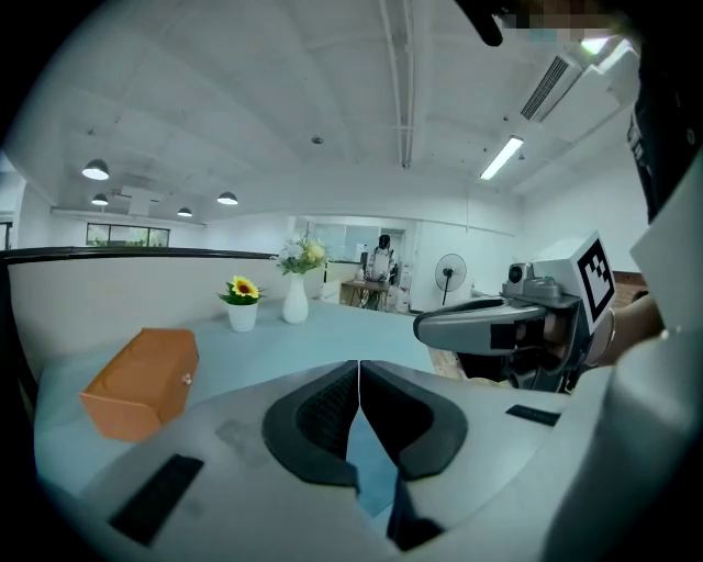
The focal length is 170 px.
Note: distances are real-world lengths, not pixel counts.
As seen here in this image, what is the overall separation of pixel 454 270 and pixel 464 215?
4.159 feet

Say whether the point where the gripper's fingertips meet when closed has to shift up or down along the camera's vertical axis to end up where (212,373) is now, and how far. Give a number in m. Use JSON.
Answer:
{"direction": "down", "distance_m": 0.149}

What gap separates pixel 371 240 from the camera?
418.8cm

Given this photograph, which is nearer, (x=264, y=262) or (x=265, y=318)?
(x=265, y=318)

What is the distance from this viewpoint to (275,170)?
12.756 ft

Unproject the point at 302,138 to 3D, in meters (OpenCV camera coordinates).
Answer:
(-1.095, -2.980, 2.773)

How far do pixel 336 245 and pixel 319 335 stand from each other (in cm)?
406.6

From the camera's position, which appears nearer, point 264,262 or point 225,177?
point 264,262

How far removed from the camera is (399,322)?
2.573 ft

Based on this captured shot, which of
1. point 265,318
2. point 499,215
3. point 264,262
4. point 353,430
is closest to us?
point 353,430

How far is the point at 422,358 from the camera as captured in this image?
46.3 centimetres

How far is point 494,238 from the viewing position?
3.039m

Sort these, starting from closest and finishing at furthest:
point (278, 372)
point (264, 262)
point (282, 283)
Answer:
point (278, 372) → point (264, 262) → point (282, 283)

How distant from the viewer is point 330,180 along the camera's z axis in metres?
3.666

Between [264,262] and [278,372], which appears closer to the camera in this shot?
[278,372]

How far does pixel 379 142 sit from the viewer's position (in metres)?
2.749

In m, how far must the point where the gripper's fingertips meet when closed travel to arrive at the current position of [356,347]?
0.420

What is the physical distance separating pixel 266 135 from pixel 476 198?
4734 millimetres

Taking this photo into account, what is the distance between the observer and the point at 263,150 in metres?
3.001

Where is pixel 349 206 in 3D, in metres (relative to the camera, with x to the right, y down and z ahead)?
(-0.116, -1.710, 3.657)

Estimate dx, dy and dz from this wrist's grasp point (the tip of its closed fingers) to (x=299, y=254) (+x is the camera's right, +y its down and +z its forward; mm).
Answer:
(-209, -149, 471)

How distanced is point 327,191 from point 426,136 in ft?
8.031

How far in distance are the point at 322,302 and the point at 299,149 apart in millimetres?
4012

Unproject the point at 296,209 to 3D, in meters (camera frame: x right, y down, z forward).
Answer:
(-1.491, -1.817, 3.894)

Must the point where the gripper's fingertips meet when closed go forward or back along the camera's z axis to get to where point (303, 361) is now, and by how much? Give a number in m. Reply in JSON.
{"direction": "forward", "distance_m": 0.280}

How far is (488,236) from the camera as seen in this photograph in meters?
3.077

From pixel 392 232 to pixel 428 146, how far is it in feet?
6.944
